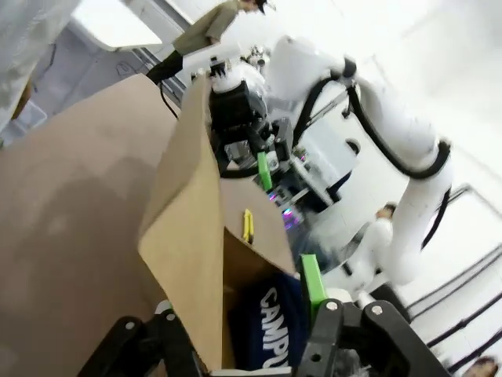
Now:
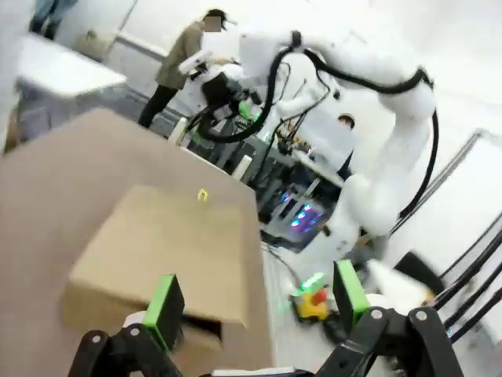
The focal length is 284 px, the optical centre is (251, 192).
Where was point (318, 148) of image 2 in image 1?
[314, 159]
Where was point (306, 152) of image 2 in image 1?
[302, 160]
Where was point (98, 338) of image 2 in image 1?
on the gripper
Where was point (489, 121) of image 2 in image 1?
[480, 180]
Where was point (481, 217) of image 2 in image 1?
[450, 267]
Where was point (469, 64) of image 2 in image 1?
[476, 119]
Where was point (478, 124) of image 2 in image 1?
[470, 179]
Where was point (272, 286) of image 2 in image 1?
hidden
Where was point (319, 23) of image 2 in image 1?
[346, 34]
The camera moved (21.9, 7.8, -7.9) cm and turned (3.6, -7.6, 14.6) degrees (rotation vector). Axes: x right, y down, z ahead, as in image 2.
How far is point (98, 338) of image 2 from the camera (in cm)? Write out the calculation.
Same point in image 1: it moves with the camera, so can't triangulate
Depth ≈ 9.0 cm
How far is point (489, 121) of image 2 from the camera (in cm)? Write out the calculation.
Same point in image 1: (480, 180)
Lens distortion: too large to triangulate
Depth ≈ 210.5 cm
